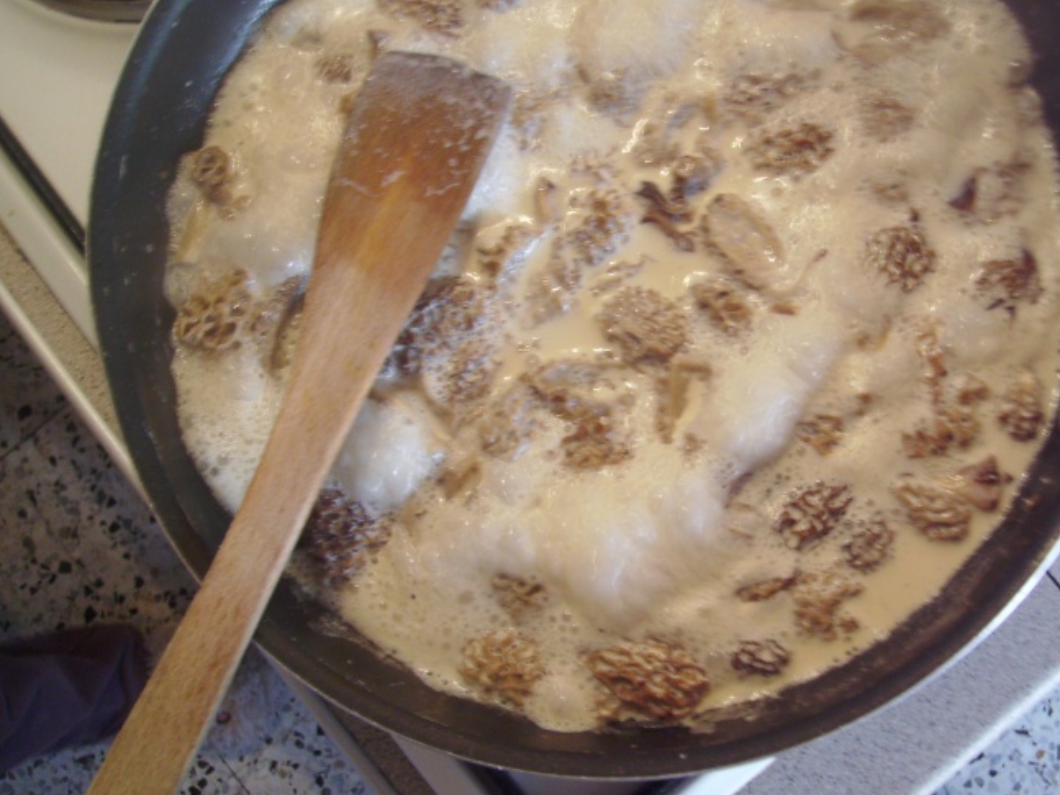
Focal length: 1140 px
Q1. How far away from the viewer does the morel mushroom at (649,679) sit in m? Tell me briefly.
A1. 0.322 m or so.

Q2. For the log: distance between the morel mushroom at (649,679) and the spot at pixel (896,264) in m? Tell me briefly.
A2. Around 0.143 m.

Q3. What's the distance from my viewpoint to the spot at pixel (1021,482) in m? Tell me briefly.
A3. 0.326 m or so.

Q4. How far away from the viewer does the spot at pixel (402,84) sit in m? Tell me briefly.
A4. Depth: 0.349 m.

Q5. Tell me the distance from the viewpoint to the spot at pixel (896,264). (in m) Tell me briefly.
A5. Estimated at 0.346 m.

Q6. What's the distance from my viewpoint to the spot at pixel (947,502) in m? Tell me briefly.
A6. 0.329 m.

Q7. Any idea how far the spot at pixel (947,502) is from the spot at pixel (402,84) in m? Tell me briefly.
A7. approx 0.205 m

